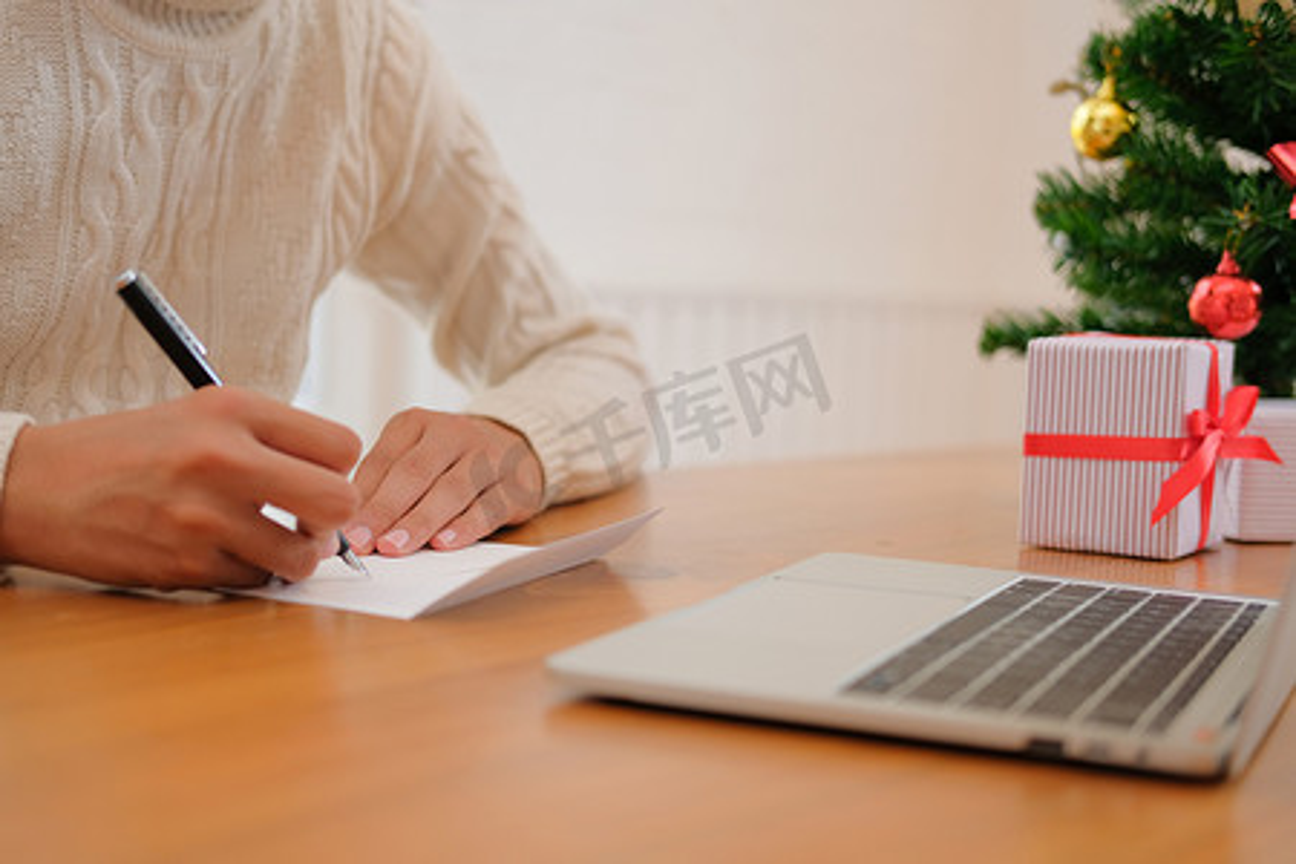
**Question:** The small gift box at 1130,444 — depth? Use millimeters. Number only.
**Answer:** 970

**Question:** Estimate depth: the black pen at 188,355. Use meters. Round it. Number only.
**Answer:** 0.86

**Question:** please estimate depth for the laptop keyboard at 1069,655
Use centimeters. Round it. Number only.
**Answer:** 72

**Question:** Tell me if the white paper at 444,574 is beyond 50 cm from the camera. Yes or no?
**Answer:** Yes

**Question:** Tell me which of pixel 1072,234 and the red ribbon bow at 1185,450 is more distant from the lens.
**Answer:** pixel 1072,234

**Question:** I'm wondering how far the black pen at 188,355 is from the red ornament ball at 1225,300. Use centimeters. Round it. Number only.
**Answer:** 49

